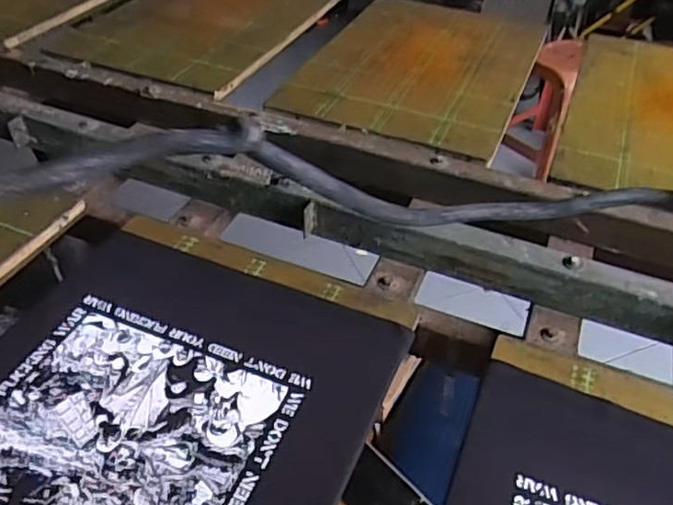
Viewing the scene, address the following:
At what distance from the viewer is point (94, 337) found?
652 millimetres

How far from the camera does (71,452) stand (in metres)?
0.556

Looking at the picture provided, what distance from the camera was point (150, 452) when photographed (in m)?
0.558

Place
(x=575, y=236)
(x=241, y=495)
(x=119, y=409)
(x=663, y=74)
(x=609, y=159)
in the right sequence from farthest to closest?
(x=663, y=74), (x=609, y=159), (x=575, y=236), (x=119, y=409), (x=241, y=495)

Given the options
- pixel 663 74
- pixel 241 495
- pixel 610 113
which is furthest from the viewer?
pixel 663 74

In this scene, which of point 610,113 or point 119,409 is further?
point 610,113

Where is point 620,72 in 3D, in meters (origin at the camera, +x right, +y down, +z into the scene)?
(0.552, -0.351, 1.189)

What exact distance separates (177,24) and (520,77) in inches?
27.15

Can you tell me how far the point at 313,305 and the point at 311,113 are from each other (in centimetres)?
44.7

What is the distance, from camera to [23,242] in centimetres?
76.0

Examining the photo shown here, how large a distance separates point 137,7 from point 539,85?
184.8 cm

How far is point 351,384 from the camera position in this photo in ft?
2.009

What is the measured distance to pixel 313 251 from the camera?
3.465 ft

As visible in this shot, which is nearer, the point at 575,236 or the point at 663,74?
the point at 575,236

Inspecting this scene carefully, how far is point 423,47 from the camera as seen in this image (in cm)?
120.7

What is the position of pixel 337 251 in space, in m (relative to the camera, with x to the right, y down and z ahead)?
(0.002, -0.002, 1.013)

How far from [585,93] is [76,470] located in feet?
3.293

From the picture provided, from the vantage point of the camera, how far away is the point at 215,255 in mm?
754

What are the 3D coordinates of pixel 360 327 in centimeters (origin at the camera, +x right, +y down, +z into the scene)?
(2.7, 8.1, 66.9)

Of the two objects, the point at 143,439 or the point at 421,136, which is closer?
the point at 143,439

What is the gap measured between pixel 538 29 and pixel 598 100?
0.284m

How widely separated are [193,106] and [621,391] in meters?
0.711

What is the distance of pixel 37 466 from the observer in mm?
544
